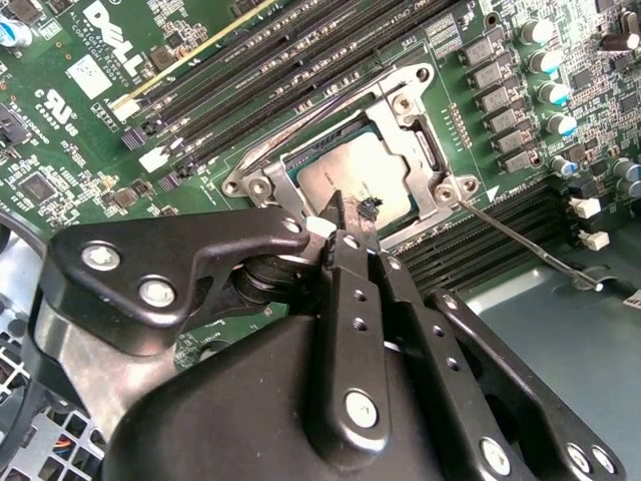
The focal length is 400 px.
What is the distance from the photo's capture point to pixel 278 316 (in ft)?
0.69

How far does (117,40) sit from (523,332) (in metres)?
0.22

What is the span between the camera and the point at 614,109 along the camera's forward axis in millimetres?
172

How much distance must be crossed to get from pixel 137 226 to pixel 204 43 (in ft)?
0.33

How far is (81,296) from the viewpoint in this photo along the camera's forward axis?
0.215 feet

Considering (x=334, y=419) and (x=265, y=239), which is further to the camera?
(x=265, y=239)

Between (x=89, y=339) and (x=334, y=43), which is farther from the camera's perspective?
(x=334, y=43)

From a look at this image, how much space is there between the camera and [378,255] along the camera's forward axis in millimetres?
128

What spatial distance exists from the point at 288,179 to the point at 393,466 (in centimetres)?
12.7

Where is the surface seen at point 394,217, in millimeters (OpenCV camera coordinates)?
(34, -9, 182)

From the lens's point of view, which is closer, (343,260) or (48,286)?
(48,286)

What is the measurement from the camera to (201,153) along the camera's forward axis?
0.17m

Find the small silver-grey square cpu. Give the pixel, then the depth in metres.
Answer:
(366,170), 0.171 metres

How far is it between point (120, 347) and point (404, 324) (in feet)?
0.21

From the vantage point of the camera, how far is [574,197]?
17.8 cm

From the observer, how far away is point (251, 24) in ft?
0.49

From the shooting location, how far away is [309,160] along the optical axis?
6.75 inches

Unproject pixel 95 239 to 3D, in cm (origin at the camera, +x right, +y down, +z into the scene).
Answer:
(-4.2, 0.0, 7.4)
